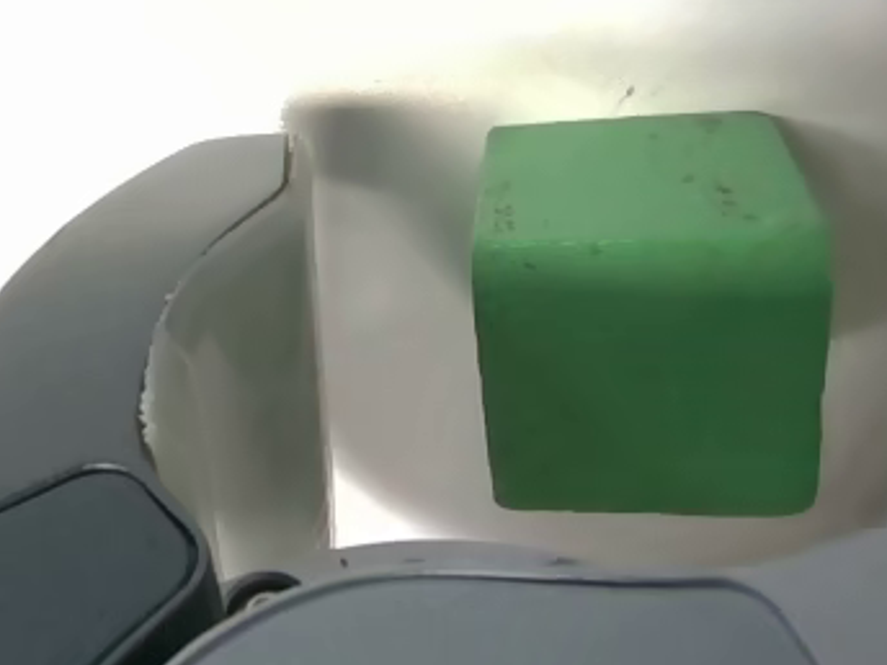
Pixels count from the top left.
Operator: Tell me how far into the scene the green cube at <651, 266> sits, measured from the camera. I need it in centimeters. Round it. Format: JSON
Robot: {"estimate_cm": 11}
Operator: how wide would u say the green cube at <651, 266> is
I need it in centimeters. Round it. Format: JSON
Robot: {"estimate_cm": 4}
